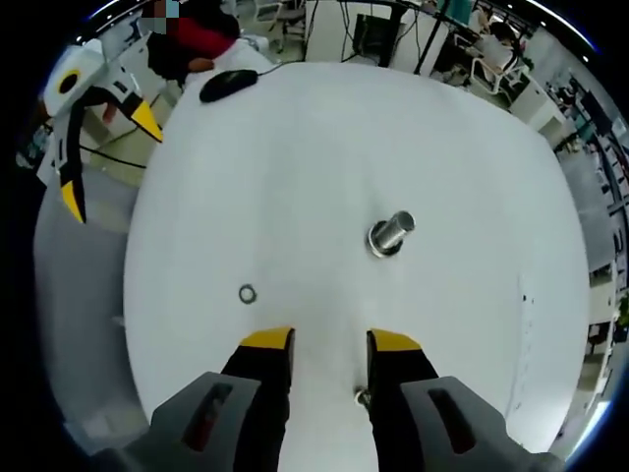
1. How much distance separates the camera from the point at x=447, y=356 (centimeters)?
around 18.1 cm
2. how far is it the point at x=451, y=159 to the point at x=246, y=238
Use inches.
around 11.9 in
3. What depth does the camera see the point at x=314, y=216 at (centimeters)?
around 21.7 cm
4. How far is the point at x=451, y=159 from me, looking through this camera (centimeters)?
around 25.4 cm
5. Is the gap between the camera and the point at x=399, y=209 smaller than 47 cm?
yes
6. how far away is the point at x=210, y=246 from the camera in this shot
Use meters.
around 0.202 m
